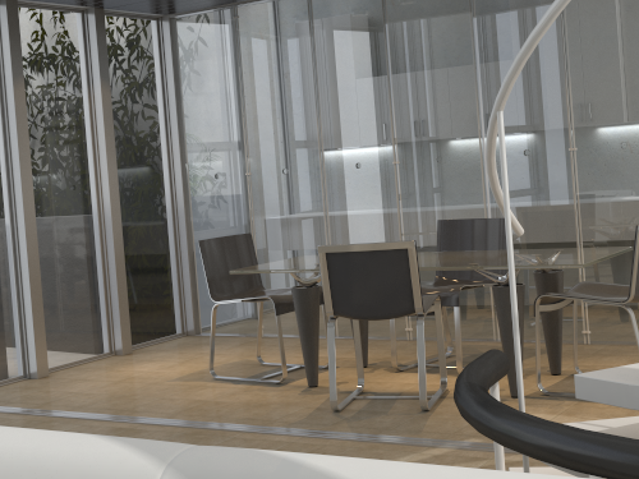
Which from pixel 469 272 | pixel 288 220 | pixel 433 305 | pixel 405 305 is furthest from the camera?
pixel 288 220

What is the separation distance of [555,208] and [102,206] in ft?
11.2

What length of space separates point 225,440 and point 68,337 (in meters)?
2.98

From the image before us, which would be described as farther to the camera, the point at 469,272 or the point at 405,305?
the point at 469,272

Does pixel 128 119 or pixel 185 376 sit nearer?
pixel 185 376

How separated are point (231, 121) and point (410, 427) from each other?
13.1 ft

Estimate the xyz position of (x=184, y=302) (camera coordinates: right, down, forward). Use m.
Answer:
(-1.14, 0.53, 9.56)

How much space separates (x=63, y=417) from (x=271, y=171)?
3.06 m

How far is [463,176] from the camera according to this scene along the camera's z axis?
8.17 metres

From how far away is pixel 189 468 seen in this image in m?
2.62

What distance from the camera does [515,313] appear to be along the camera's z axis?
315 centimetres

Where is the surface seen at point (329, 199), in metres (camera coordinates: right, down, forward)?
(0.07, -0.31, 8.78)

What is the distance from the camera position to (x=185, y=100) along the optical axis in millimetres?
9393

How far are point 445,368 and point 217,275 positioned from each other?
1736 mm

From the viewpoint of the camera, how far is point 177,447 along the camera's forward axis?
8.98 ft

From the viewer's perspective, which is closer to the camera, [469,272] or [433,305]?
[433,305]

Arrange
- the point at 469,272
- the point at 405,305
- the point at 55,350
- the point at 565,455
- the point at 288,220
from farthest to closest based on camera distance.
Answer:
the point at 288,220
the point at 55,350
the point at 469,272
the point at 405,305
the point at 565,455

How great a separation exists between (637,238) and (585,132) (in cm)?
188

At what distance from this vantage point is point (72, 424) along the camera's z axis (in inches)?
252

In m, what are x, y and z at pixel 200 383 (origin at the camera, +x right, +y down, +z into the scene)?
(-0.78, 0.94, 7.37)

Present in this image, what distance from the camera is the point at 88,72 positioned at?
865 cm

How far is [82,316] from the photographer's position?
28.1ft

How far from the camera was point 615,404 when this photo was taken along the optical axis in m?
2.73
